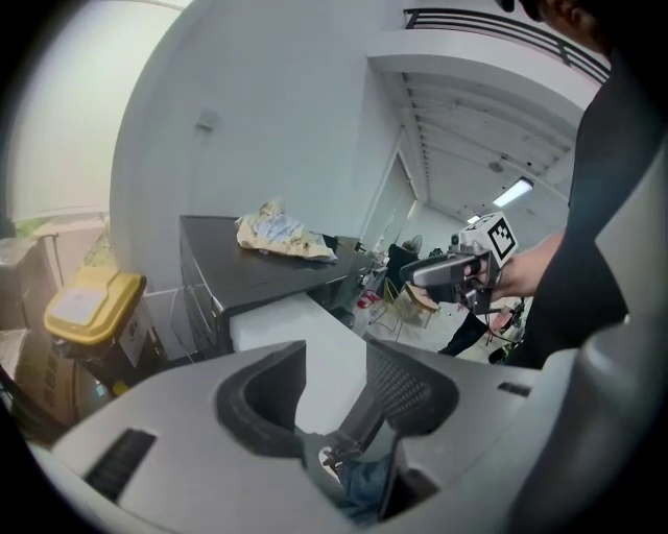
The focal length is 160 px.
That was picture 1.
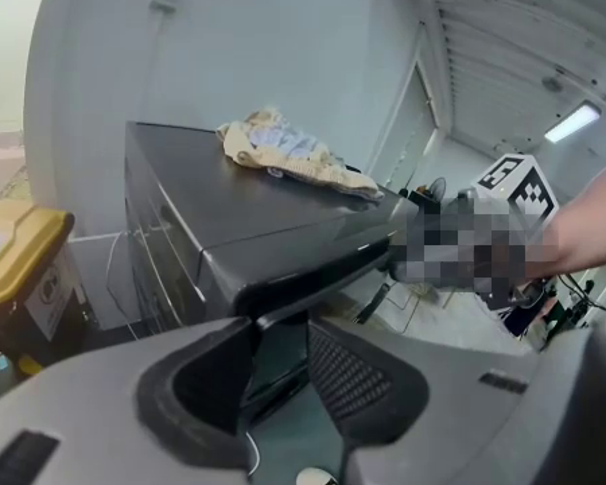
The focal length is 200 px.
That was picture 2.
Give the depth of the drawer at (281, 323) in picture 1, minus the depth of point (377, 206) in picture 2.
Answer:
-0.07 m.
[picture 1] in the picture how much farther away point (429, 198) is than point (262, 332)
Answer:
4.62 m.
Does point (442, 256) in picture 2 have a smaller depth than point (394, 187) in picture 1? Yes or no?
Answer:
Yes.
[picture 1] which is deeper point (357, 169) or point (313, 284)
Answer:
Point (357, 169).
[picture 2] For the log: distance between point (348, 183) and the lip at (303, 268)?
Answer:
0.22 m.
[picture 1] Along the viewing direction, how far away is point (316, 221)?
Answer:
1.38 m.
